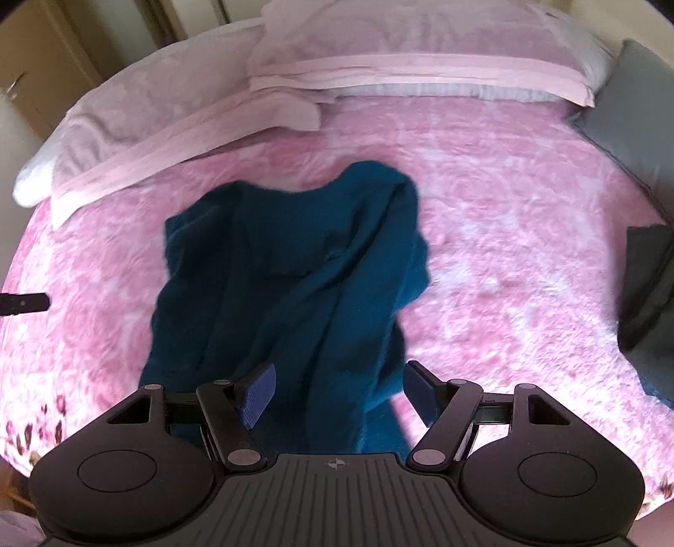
From this vantage point, how far off is the point at (386, 46)? In cm, please. Reply in plain English.
The depth is 46.8 centimeters.

Is the point at (237, 367) less than 80 centimeters away from where the picture was taken?
Yep

How much farther than the point at (121, 389) is the point at (138, 109) from the camera? In cm, please. Reply in plain English.
Roughly 12.5 centimeters farther from the camera.

Estimate the real-world distance between the point at (121, 389) and the point at (420, 243). In cm, please. Reply in plain English.
It comes to 51.1 centimeters.

Please report the distance between the lens and the point at (420, 243). In cm, please. Reply in plain English.
Close to 42.3 centimeters.

If I'm looking through this camera, how far away is the point at (544, 68)? In cm, please. Reply in plain English.
That's 42.2 centimeters.

The point at (432, 522) — depth? In cm, please. Reply in plain English.
Maybe 4.0 centimeters.

